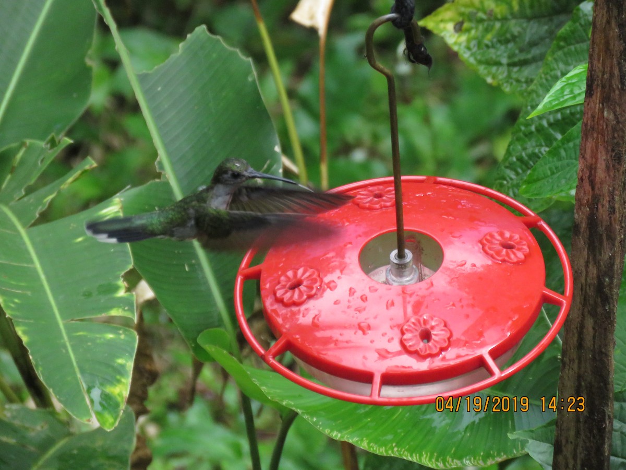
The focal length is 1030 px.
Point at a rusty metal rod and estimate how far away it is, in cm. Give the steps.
Location: (391, 122)
Edge pixels: (376, 19), (404, 256)
Size in the image = √((404 − 376)² + (256 − 19)²) = 239 px
True size ≈ 14.6 cm
Distance = focal length × true size ÷ size in the image = 1030 × 14.6 ÷ 239 = 62.9 cm
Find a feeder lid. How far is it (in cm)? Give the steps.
Location: (408, 313)
Edge pixels: (265, 308), (543, 268)
Size in the image = √((543 − 265)² + (308 − 268)²) = 281 px
True size ≈ 18.2 cm
Distance = focal length × true size ÷ size in the image = 1030 × 18.2 ÷ 281 = 66.7 cm
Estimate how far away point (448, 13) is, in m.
0.88
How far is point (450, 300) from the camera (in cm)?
66.0
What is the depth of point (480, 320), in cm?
64.6
